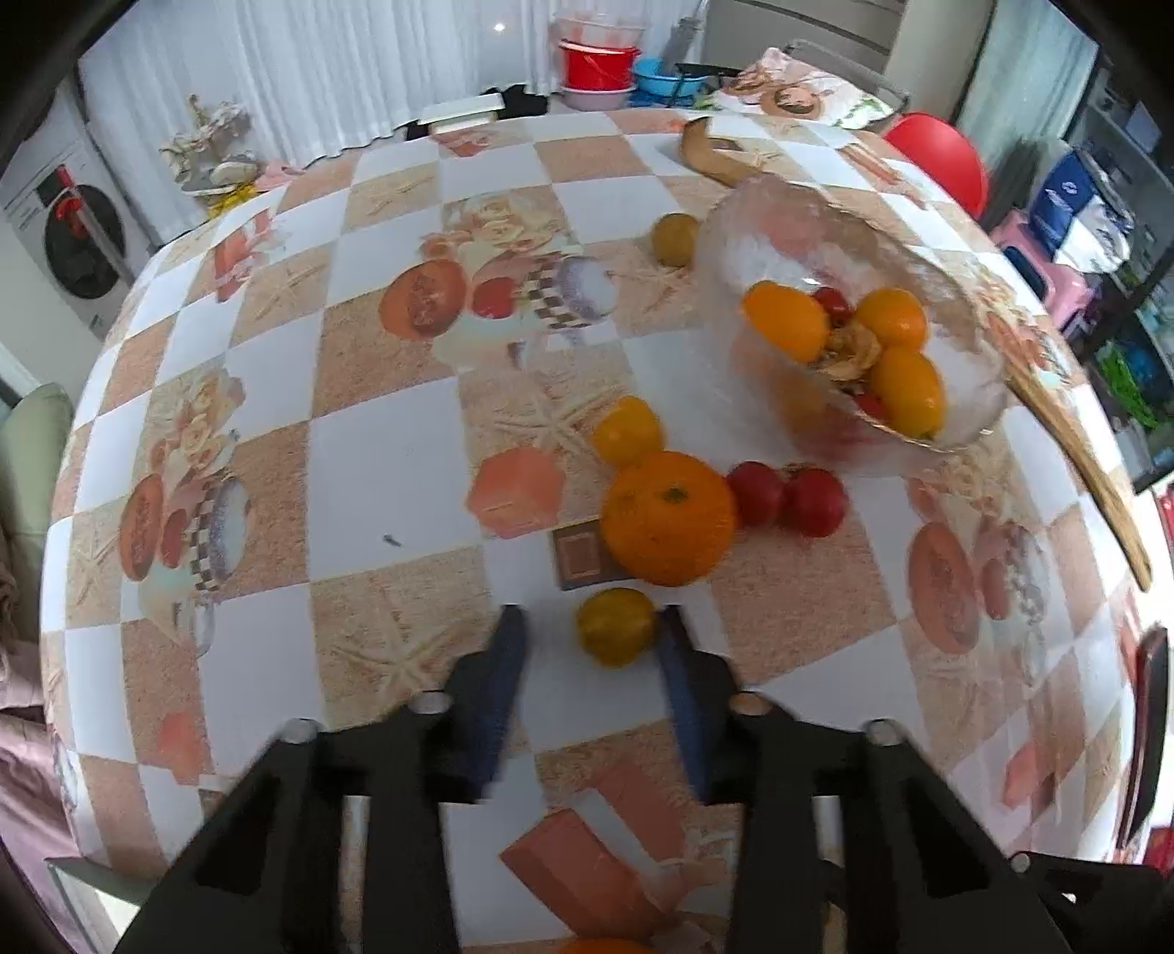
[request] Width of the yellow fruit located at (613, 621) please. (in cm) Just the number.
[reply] 2.2
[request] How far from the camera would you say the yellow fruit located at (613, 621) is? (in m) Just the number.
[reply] 0.116
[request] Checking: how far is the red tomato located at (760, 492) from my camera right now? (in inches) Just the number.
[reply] 5.0
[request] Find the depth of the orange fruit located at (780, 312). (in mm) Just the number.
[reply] 133
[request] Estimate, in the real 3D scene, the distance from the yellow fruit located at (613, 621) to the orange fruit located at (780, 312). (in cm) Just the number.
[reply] 11.2
